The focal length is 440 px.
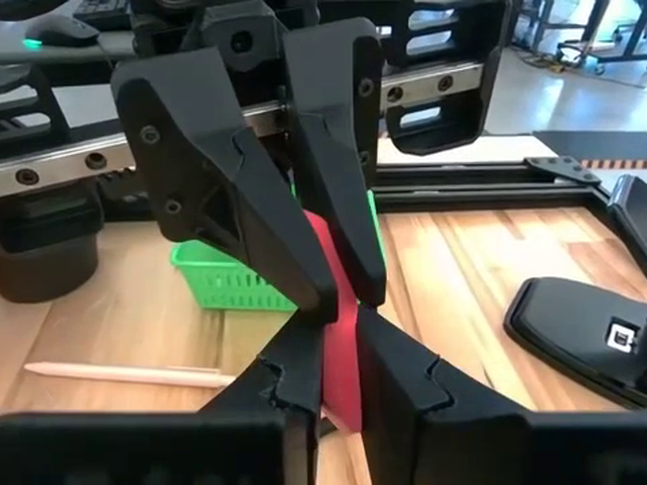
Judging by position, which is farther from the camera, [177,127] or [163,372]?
[163,372]

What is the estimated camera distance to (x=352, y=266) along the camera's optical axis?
92mm

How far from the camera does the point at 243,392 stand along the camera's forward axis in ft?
0.203

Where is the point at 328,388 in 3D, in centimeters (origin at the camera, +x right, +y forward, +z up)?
(0.1, 8.9, -3.0)

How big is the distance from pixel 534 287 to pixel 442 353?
4.13 inches

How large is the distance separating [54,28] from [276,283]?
80.6 cm

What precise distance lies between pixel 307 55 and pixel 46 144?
0.277ft

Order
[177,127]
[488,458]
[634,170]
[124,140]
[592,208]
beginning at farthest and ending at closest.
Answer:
[634,170] > [592,208] > [124,140] > [177,127] > [488,458]

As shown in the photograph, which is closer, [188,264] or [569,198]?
[188,264]

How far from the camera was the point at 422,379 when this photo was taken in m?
0.069

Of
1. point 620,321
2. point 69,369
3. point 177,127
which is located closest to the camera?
point 177,127

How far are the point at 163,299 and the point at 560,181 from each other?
438 millimetres

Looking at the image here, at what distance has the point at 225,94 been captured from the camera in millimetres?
113

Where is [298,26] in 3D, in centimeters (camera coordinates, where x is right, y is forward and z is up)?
(-0.8, 14.2, 7.1)

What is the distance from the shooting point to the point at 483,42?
0.527 ft

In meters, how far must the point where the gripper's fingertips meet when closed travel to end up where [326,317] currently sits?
0.018

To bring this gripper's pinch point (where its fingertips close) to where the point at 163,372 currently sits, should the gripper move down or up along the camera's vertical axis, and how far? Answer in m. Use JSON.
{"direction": "down", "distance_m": 0.068}

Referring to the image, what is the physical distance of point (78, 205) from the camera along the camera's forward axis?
0.149 meters

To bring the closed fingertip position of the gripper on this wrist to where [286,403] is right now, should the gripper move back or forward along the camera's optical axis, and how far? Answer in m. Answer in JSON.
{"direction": "back", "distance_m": 0.050}

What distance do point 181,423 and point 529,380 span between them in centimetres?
32.3

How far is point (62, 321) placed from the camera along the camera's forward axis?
0.322m

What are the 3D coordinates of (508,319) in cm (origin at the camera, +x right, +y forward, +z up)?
(14.2, 34.4, -6.0)

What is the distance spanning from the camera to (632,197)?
28.0 cm

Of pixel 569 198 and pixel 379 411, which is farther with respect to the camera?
pixel 569 198

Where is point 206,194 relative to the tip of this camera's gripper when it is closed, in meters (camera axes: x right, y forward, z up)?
(-0.040, 0.024, 0.034)

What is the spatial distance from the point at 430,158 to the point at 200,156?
466 mm

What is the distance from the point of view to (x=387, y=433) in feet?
0.253
